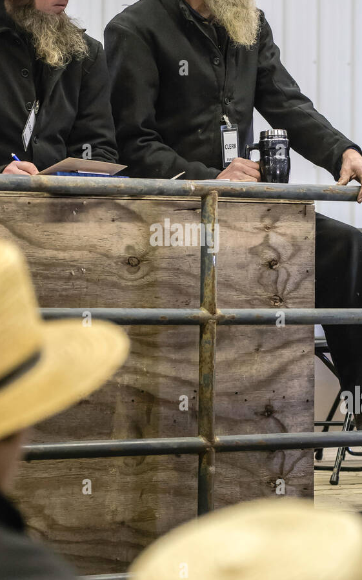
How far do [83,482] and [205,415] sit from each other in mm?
388

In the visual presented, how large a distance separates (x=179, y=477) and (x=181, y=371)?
24 cm

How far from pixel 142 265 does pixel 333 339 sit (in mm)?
1010

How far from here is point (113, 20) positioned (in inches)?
232

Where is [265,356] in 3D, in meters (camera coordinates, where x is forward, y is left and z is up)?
(4.38, -0.19, -0.15)

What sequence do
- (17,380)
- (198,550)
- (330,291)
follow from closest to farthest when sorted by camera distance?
(198,550) < (17,380) < (330,291)

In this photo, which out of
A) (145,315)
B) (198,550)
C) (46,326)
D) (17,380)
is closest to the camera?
(198,550)

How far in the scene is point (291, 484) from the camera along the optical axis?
4412 mm

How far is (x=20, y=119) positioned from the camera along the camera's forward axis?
552 centimetres

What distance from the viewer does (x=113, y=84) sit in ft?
19.2

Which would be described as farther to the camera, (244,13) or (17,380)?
(244,13)

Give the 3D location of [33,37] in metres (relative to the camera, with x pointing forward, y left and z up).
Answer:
(5.63, 0.44, 0.75)

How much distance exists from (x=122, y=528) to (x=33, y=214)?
0.71m

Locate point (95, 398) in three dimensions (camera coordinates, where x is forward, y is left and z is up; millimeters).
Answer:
(4117, 184, -235)

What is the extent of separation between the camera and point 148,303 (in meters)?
4.19

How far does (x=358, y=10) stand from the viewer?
400 inches

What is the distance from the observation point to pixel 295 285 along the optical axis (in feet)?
14.5

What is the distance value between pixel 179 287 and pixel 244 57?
1963 millimetres

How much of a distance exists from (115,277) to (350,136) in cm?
613

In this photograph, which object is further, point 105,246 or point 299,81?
point 299,81

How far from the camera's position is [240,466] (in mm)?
4314

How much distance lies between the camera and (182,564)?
3.73 feet

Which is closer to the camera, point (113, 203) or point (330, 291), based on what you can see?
point (113, 203)
